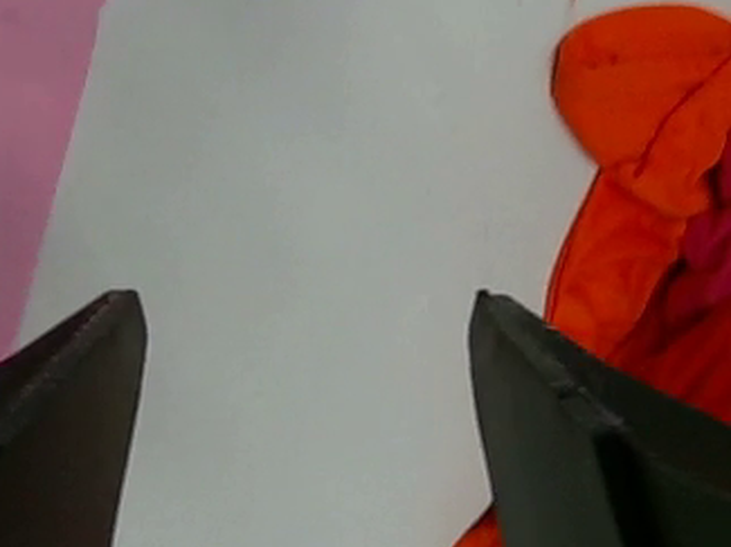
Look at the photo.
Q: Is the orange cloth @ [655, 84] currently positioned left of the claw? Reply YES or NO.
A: NO.
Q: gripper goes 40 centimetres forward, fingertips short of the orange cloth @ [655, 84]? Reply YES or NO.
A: NO.
